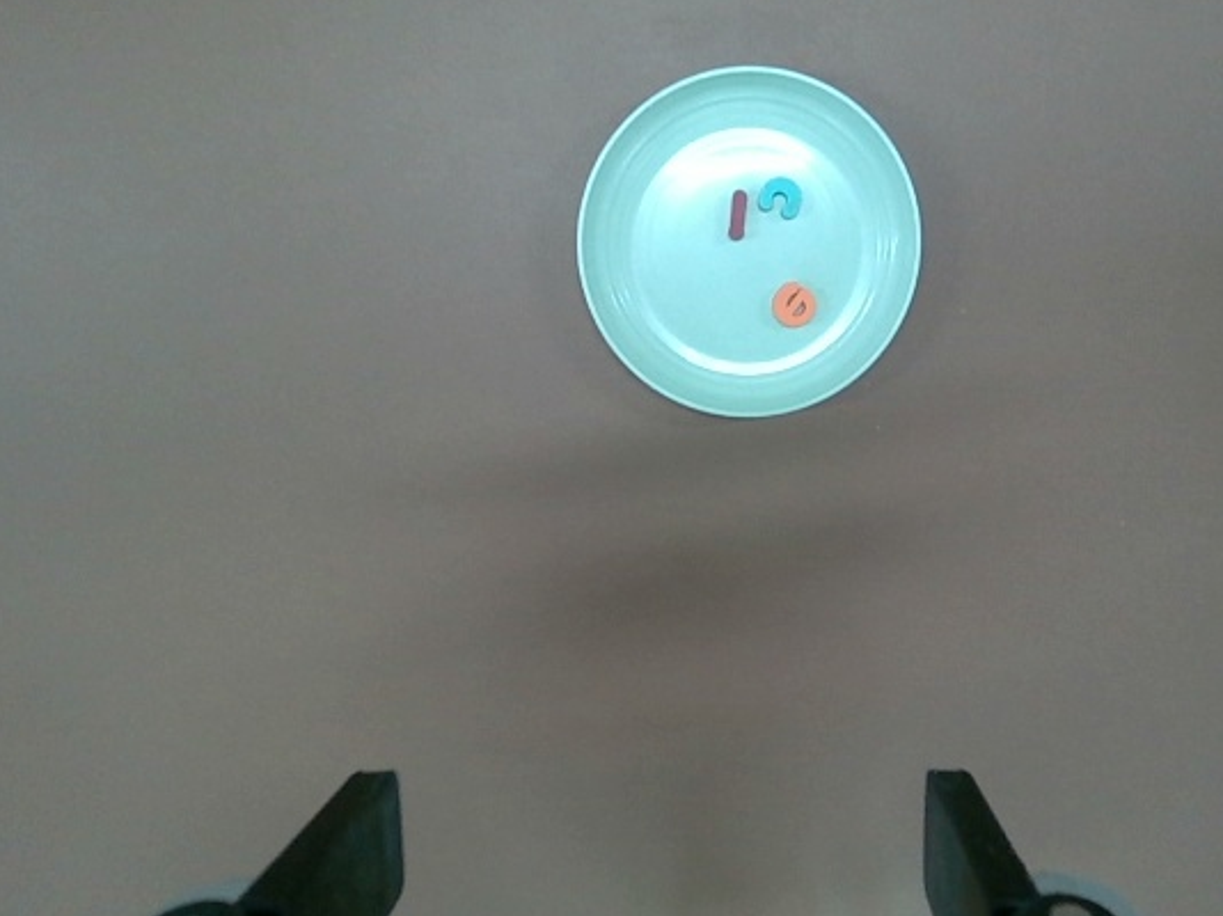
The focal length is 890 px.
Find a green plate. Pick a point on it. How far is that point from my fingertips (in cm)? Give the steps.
Where the fingertips would meet: at (665, 789), depth: about 16.4 cm
Green plate: at (681, 289), depth: about 53.0 cm
Forward = object depth - fingertip depth = 53.0 - 16.4 = 36.6 cm
Right of the fingertips: about -1.4 cm
Down from the fingertips: about -16.0 cm
Distance = sqrt(forward^2 + right^2 + down^2) = sqrt(36.6^2 + (-1.4)^2 + (-16.0)^2) = 40.0 cm
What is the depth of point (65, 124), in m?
0.503
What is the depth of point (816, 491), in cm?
57.0
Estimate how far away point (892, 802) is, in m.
0.628
